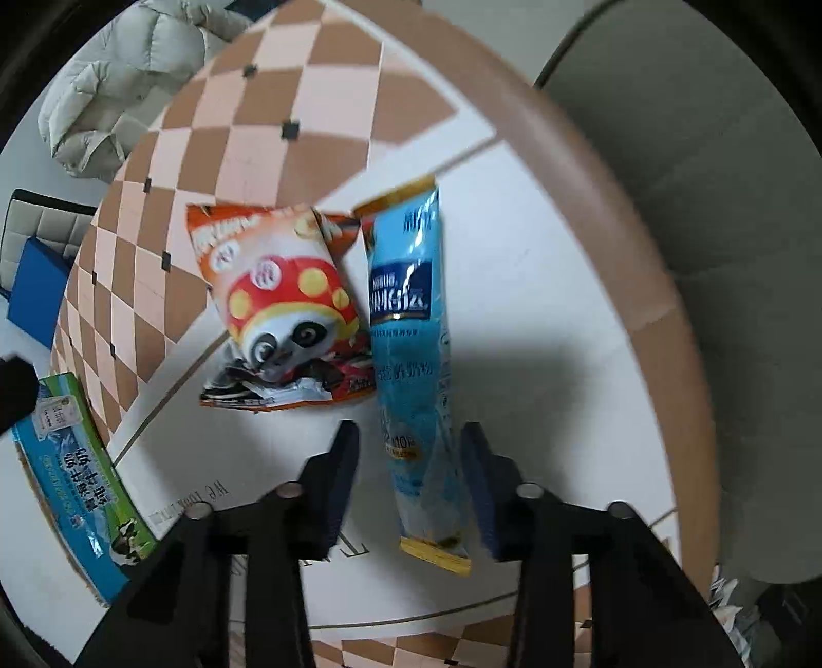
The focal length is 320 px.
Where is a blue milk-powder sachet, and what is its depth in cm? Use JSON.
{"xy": [400, 223], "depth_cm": 11.0}
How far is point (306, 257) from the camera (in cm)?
10.6
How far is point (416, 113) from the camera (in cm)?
12.1
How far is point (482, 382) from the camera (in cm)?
13.3
